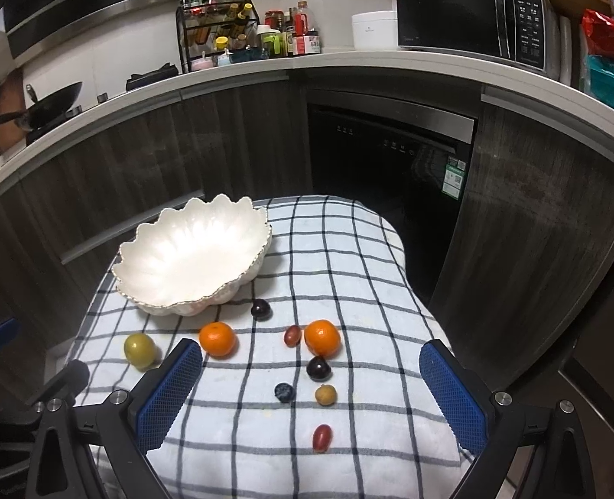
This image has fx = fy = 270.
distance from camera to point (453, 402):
7.3 cm.
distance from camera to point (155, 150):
67.4 cm.
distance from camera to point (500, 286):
44.7 cm.
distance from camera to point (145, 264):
42.9 cm.
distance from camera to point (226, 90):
69.0 cm.
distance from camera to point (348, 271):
41.1 cm.
